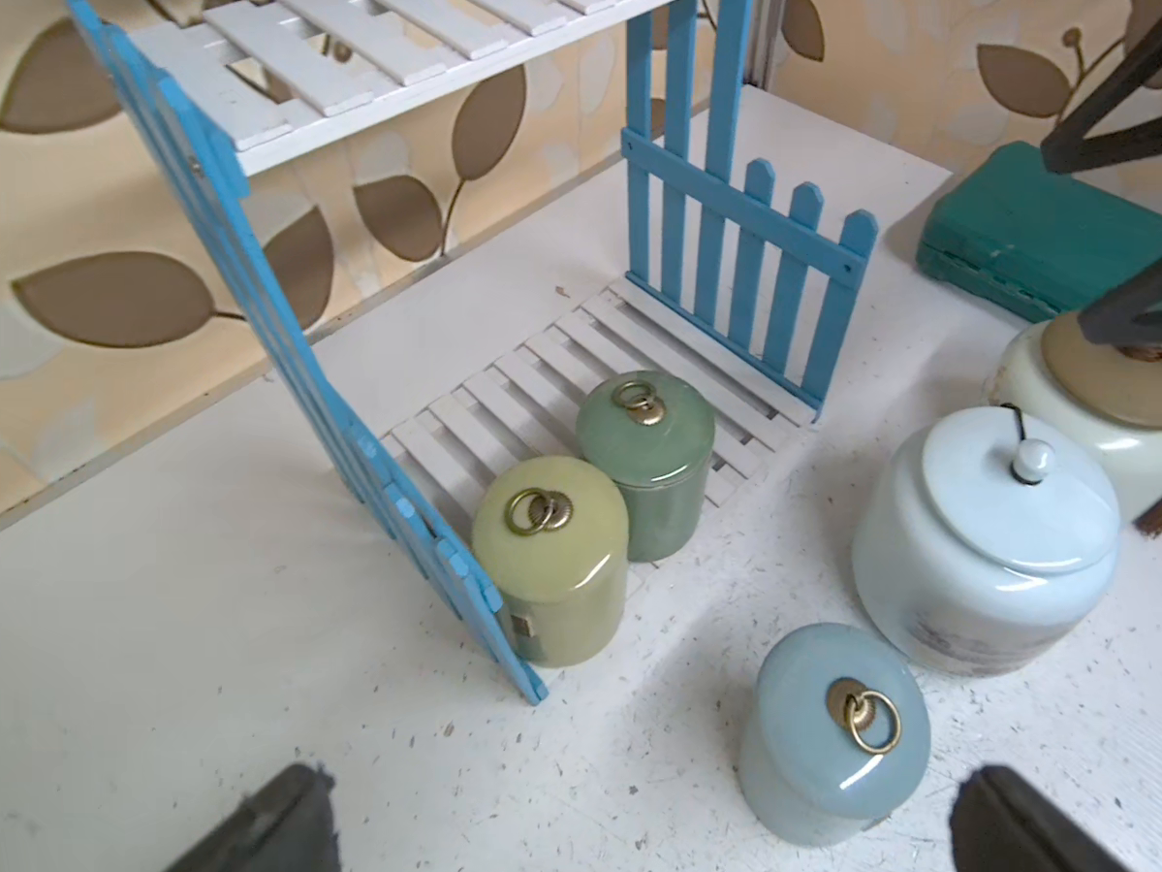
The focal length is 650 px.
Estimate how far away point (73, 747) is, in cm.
35.6
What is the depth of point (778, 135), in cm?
77.0
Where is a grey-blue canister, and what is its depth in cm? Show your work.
Pixel: (834, 737)
Opposite edges: (748, 715), (928, 762)
Size in the image = sqrt((928 - 748)^2 + (762 - 715)^2) = 186 px
Real size: about 7.9 cm
Depth = focal length * real size / size in the image = 650 * 7.9 / 186 = 27.6 cm
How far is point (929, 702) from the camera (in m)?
0.382
